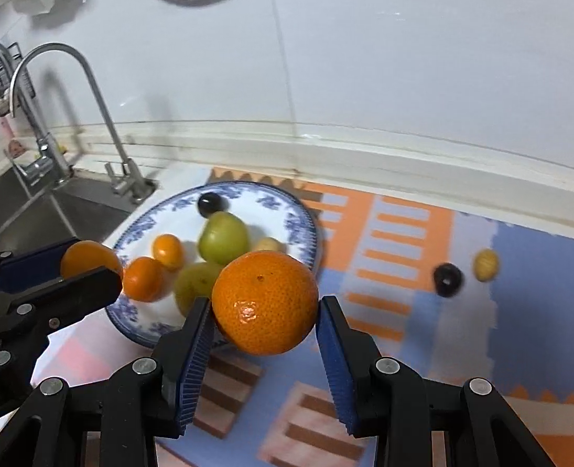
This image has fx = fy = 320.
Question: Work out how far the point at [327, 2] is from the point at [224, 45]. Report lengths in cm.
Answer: About 13.7 centimeters.

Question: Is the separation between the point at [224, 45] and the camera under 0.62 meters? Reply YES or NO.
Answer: YES

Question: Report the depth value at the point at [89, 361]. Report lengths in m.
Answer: The depth is 0.234 meters.

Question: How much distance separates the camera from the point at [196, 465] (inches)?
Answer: Roughly 6.7 inches from the viewpoint.

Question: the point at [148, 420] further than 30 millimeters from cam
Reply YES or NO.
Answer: YES

